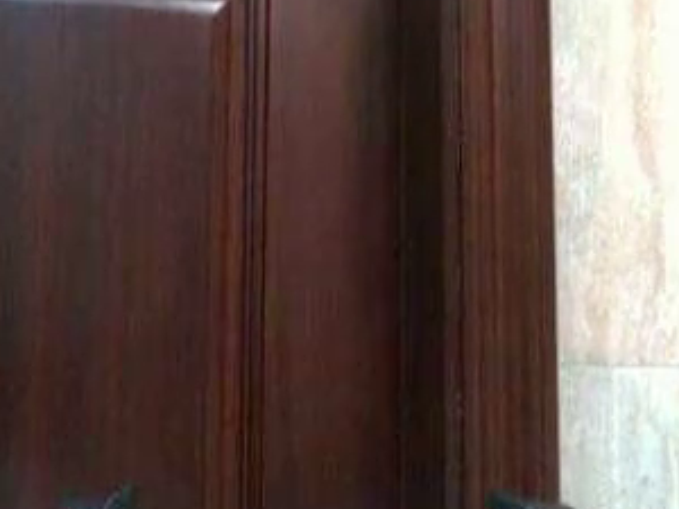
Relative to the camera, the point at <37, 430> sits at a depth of 55 cm.
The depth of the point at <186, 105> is 60 cm.
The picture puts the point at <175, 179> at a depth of 59 cm.
